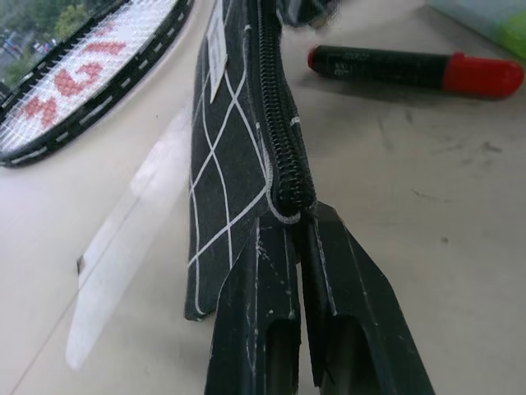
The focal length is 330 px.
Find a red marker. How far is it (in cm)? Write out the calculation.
Position in the image: (399, 71)
Opposite edges: (413, 86), (417, 53)
Apparent span = √((417 − 413)² + (86 − 53)²) = 33 px
True span ≈ 1.8 cm
Depth = focal length × true span ÷ apparent span = 330 × 1.8 ÷ 33 = 18.0 cm
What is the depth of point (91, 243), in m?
0.229
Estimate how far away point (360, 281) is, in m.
0.064
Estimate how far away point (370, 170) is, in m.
0.167
